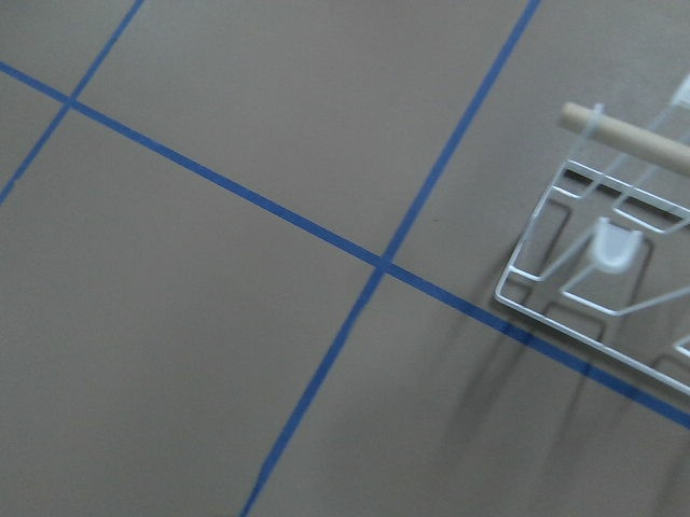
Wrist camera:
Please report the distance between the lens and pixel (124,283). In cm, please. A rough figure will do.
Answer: ~47 cm
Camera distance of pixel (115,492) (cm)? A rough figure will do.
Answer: ~42 cm
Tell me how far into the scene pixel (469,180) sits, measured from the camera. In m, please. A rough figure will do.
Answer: ~0.44 m
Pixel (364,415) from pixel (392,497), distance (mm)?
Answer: ~63 mm
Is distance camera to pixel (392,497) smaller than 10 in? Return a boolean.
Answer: False
